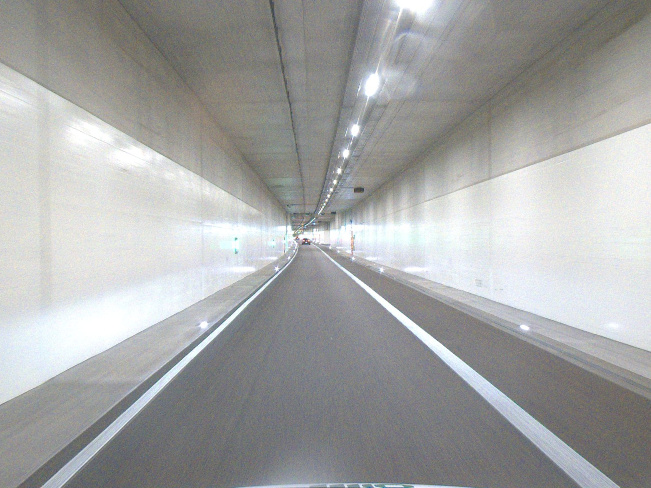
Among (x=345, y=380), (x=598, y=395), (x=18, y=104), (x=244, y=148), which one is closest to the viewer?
(x=18, y=104)

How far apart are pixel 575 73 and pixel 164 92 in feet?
25.1

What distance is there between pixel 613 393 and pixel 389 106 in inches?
457

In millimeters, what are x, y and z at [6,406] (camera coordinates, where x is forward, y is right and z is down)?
(5960, -2887, 1403)

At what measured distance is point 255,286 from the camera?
22732mm

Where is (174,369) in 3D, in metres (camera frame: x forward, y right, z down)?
(7.86, -1.80, 1.43)

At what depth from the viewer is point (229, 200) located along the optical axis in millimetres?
22157

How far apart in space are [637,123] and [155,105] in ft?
26.3

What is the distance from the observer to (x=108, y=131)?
9.20m

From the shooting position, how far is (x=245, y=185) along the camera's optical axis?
27.9 metres

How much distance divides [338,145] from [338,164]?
6.76 m

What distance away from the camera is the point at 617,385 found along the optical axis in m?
7.35

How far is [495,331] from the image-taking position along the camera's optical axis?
11.8m

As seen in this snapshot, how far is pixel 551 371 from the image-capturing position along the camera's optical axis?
26.6 feet

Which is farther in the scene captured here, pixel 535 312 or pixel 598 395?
pixel 535 312

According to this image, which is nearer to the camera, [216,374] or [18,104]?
[18,104]

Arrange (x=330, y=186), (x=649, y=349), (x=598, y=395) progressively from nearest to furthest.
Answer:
(x=598, y=395) → (x=649, y=349) → (x=330, y=186)

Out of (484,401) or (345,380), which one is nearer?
(484,401)

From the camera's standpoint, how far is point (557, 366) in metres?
8.49

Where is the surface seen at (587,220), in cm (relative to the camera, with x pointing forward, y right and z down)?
(1117, 446, -39)

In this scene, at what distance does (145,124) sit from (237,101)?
18.7ft

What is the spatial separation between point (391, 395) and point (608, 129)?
6.17m

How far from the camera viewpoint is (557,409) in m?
6.23
